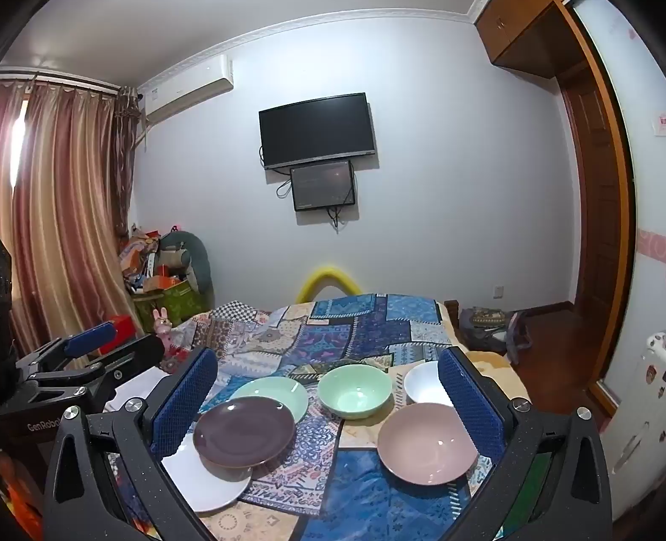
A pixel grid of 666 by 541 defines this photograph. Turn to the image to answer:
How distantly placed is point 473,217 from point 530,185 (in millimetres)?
596

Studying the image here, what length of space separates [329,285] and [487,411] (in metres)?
1.73

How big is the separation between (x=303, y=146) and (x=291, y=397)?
1477 millimetres

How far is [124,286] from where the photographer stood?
4.747 ft

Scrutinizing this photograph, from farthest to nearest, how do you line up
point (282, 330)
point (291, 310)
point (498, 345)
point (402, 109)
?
point (402, 109) > point (498, 345) > point (291, 310) > point (282, 330)

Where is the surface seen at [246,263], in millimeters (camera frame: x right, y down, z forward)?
(-629, -56, 1838)

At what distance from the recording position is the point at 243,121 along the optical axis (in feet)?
5.22

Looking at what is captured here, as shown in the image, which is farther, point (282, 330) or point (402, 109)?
point (402, 109)

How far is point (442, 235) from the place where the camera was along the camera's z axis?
1.64 m

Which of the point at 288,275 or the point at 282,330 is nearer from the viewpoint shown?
the point at 282,330

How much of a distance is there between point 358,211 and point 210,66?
1.61 meters

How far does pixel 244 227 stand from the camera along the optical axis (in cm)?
177.8

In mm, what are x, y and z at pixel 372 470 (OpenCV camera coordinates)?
(61, 300, 307)

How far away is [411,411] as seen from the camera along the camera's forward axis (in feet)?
1.22

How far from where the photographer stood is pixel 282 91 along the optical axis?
1512mm

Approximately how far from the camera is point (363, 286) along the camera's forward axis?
5.859ft

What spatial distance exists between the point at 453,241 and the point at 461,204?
0.854 ft

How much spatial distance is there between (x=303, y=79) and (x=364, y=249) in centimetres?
129.2

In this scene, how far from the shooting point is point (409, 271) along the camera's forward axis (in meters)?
1.73

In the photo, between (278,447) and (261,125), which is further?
(261,125)

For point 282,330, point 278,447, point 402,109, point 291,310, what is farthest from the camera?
point 402,109

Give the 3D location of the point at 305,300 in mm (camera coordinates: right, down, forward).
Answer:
(-196, 209, 1826)

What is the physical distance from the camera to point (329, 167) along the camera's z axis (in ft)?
5.07
